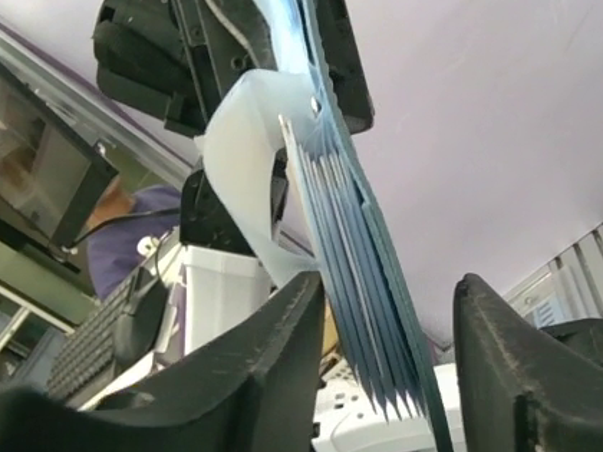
(1) Please tell me the depth of the spot at (250, 261) as seen from the camera. Tell me briefly.
Solution: Close to 15.9 in.
(2) Calculate the distance from the spot at (43, 42) to the spot at (251, 281). Tell me briefly.
Solution: Roughly 18.0 in in a straight line.
(3) Depth of the spot at (23, 370) minus depth of the spot at (251, 281)? Tell me briefly.
Solution: Close to 143.7 in.
(4) How much distance separates the camera from the spot at (9, 349)? Answer in a sentence.
Solution: Its depth is about 160.9 in.
(5) Depth estimate for the spot at (3, 355), please. Tell me briefly.
Solution: 159.9 in from the camera.
(6) What is the distance between the camera and the spot at (43, 42)? Tell me briefly.
Solution: 28.2 in, roughly.
(7) So how far away from us is the spot at (12, 63) in this picture? Tell me briefly.
Solution: Depth: 28.2 in.
